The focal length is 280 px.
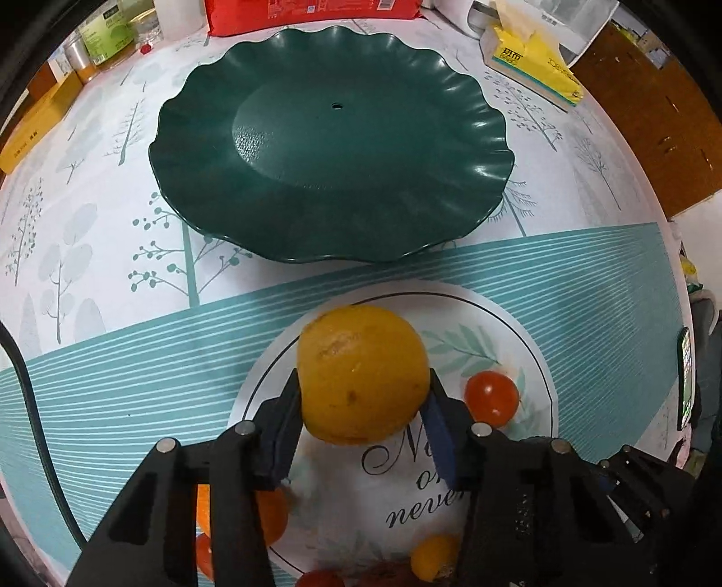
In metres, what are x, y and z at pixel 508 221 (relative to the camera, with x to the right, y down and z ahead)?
(0.102, -0.058, 0.164)

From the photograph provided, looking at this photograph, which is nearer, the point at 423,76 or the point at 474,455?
the point at 474,455

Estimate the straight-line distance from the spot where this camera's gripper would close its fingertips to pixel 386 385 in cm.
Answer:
4.3

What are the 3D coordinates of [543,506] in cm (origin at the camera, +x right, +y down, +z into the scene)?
(4.9, 5.3, 4.7)

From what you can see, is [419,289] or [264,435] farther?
[419,289]

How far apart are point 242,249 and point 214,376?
6.7 cm

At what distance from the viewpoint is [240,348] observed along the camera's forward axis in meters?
0.126

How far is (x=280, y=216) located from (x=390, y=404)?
9.9cm

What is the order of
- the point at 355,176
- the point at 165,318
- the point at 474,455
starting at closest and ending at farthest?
the point at 474,455
the point at 165,318
the point at 355,176

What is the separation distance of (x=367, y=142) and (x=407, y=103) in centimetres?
5.9

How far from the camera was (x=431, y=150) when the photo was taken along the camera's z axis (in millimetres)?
159

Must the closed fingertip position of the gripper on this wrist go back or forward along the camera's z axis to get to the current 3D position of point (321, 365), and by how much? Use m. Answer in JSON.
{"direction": "back", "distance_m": 0.040}

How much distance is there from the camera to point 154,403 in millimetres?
112

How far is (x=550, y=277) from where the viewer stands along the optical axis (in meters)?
0.161

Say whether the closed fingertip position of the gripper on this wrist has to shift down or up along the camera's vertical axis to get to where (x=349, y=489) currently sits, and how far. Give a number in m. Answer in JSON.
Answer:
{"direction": "down", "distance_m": 0.058}

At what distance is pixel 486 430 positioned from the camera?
75mm

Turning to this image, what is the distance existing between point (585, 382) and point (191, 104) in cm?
34.9

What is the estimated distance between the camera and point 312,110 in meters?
0.153

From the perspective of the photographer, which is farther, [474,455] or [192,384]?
[192,384]

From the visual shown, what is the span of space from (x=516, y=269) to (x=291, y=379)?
14.8cm

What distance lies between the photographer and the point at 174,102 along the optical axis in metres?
0.121

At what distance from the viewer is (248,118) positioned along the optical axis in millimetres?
146

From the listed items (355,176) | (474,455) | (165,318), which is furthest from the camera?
(355,176)

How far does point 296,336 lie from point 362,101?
0.167 metres

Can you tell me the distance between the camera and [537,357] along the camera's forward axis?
148mm

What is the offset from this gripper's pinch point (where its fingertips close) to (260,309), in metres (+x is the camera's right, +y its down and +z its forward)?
(-0.048, -0.033, 0.001)

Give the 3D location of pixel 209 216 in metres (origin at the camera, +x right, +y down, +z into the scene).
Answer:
(-0.072, -0.043, 0.114)
